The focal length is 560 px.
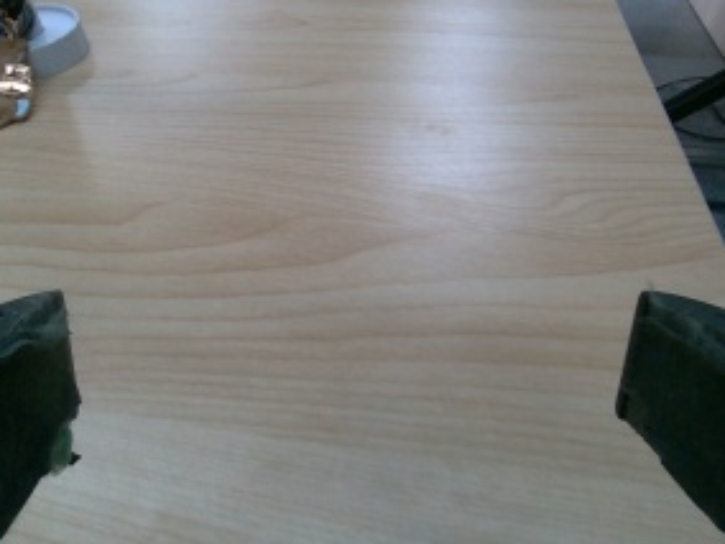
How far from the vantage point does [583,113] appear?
0.253m

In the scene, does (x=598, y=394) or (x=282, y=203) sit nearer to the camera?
(x=598, y=394)

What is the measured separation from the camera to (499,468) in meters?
0.143

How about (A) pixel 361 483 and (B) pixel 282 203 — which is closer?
(A) pixel 361 483

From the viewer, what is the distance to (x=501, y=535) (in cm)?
13.2

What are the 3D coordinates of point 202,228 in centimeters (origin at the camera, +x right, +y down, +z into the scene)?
(-5.8, -1.6, 19.6)

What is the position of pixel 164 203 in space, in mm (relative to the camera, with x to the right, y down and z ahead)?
(-75, -26, 205)

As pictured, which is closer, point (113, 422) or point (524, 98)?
point (113, 422)

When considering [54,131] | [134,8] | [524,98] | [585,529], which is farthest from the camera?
[134,8]

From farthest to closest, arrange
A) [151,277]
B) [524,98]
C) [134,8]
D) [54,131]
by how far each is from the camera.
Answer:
1. [134,8]
2. [524,98]
3. [54,131]
4. [151,277]

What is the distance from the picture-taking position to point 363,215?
8.01 inches

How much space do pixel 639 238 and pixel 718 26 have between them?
1.888 m

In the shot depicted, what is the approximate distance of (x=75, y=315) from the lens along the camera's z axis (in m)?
0.167

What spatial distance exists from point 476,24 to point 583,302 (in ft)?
0.641

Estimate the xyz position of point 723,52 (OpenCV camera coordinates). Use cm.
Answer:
(99.5, -61.0, 166.1)

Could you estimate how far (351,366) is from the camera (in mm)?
160

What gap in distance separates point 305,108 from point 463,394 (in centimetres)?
15.3

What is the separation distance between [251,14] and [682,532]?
0.310m

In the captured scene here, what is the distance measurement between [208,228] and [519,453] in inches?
4.91

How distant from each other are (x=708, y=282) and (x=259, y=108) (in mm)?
185

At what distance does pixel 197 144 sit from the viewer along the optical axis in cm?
23.0

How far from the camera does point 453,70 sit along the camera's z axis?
0.277 meters

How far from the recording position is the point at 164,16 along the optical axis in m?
0.315
